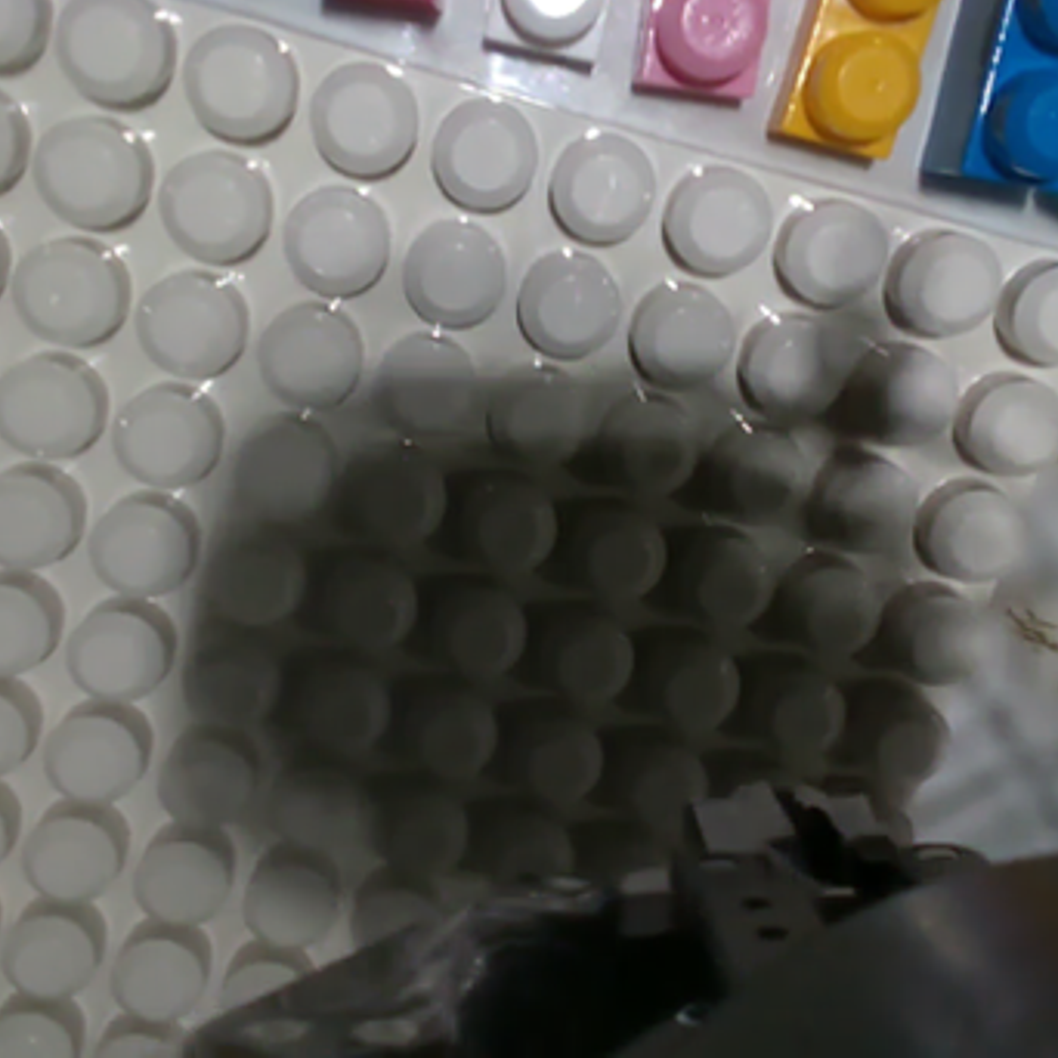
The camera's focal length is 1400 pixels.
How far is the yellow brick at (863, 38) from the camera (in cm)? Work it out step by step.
Actual size ≈ 3.1 cm
Edges: (807, 21), (919, 55)
Size in pixels = √((919 - 807)² + (55 - 21)²) = 117 px
Depth = focal length × actual size / size in pixels = 1400 × 3.1 / 117 = 37.1 cm
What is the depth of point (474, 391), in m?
0.38
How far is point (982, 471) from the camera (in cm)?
39.7
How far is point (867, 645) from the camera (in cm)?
40.8
